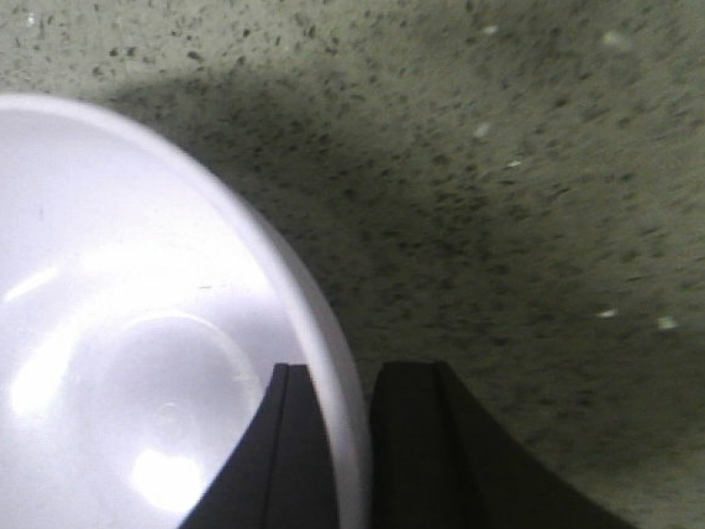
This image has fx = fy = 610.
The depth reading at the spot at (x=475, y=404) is 9.6cm.
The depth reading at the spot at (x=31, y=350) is 15.7cm.
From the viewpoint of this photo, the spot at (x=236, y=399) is 15.1cm away.
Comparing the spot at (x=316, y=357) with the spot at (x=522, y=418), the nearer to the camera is the spot at (x=316, y=357).
